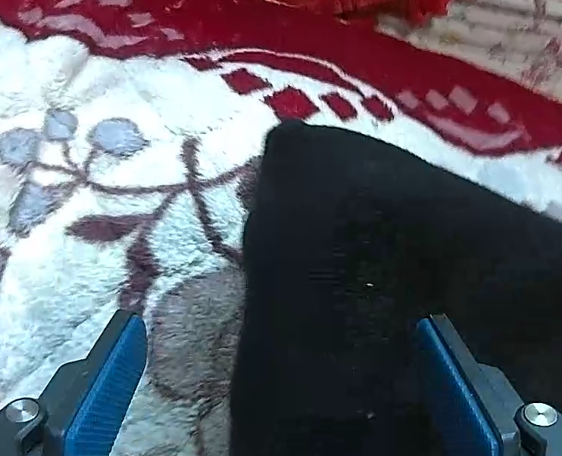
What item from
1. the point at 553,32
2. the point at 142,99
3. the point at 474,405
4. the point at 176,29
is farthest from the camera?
the point at 553,32

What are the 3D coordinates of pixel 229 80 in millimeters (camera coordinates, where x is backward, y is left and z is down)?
(-256, 29, -84)

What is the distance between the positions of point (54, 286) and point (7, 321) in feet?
0.079

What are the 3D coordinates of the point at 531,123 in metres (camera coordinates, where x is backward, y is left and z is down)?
(-0.349, -0.213, -0.087)

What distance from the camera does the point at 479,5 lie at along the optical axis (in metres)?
0.432

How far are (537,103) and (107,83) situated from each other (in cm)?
37.0

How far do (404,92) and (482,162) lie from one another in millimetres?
74

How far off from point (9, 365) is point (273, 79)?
21.1 centimetres

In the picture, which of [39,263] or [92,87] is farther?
[92,87]

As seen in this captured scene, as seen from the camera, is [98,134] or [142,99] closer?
[98,134]

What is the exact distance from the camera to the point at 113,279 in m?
0.176

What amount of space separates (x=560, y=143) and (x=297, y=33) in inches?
9.74

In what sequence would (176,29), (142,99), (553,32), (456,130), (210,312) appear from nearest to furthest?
1. (210,312)
2. (142,99)
3. (176,29)
4. (456,130)
5. (553,32)

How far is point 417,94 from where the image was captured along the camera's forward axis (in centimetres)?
31.6

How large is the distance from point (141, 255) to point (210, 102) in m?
0.099

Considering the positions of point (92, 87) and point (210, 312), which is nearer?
point (210, 312)

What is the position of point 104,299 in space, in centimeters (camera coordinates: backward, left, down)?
(-17.1, 6.8, 2.8)

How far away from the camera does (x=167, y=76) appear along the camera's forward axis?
243 millimetres

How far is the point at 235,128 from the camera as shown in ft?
0.770

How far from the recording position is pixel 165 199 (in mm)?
200

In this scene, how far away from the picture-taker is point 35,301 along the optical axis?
16.0cm

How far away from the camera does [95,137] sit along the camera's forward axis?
0.675 feet

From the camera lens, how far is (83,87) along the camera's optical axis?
21.8 centimetres
